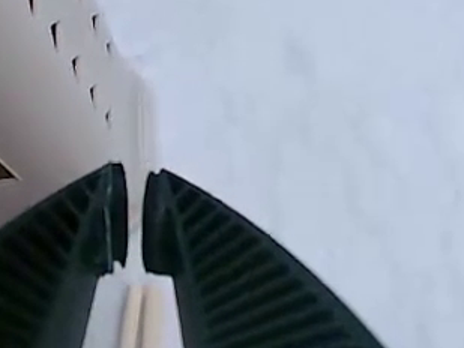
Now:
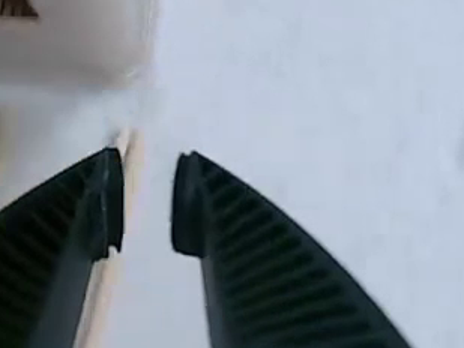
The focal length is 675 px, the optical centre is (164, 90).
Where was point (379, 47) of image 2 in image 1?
[385, 142]
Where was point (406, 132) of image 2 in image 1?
[435, 231]
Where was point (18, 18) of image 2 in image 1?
out of view
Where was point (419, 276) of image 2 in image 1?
out of view
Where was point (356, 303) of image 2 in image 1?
on the gripper
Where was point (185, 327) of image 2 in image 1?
out of view
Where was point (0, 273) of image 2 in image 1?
on the gripper
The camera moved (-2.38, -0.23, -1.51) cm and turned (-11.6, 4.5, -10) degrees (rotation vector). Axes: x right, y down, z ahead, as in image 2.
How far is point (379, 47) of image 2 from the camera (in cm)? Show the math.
Match in image 1: (385, 142)
Lens distortion: small
With the camera's turn undone = (385, 142) rotated by (11.6, -4.5, 10) degrees = (327, 38)
Shift in x = 327 - 379 = -52 px
Pixels from centre = 327 - 164 = 163 px
Depth = (focal length * move right - pixels from centre * move ahead) / shift = (675 * (-2.38) - 163 * (-1.51)) / (-52) = (-1606.5 - (-246.13)) / (-52) = -1360.37 / (-52) = 26.2 cm
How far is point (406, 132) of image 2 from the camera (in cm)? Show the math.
Match in image 1: (435, 231)
Lens distortion: small
With the camera's turn undone = (435, 231) rotated by (11.6, -4.5, 10) degrees = (354, 129)
Shift in x = 354 - 406 = -52 px
Pixels from centre = 354 - 164 = 190 px
Depth = (focal length * move right - pixels from centre * move ahead) / shift = (675 * (-2.38) - 190 * (-1.51)) / (-52) = (-1606.5 - (-286.9)) / (-52) = -1319.6 / (-52) = 25.4 cm
